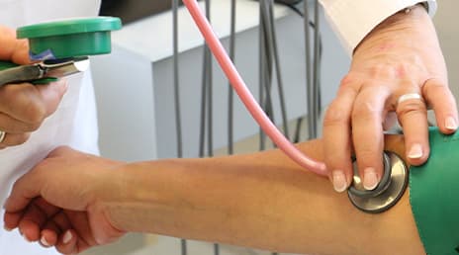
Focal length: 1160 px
Measured across, the stethoscope chest piece comes to 45 millimetres.
Judging by eye, the stethoscope chest piece is 812 millimetres from the camera.
